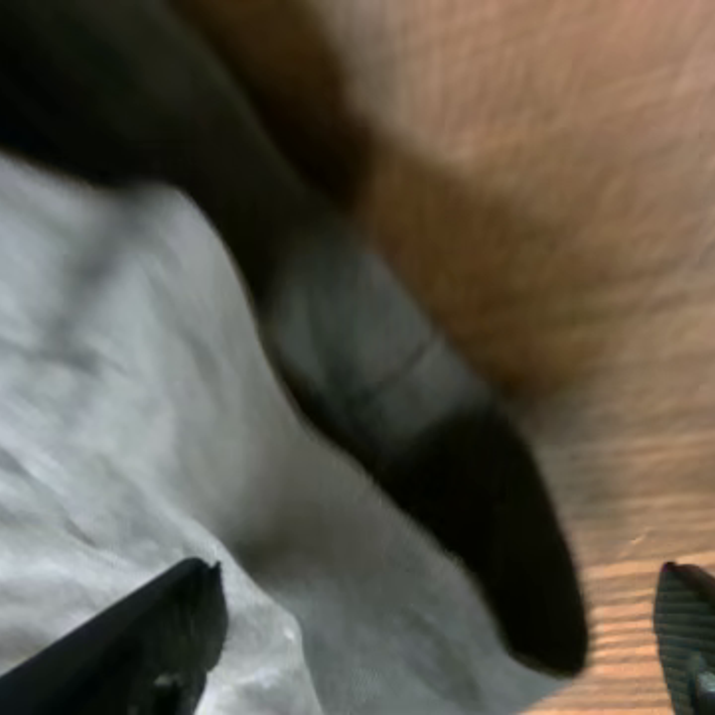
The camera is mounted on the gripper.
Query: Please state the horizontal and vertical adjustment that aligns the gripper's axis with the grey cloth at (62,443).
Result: 6.5 centimetres to the left and 1.1 centimetres up, then it's aligned.
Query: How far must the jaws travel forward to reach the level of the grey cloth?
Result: The grey cloth is 2.2 centimetres ahead.
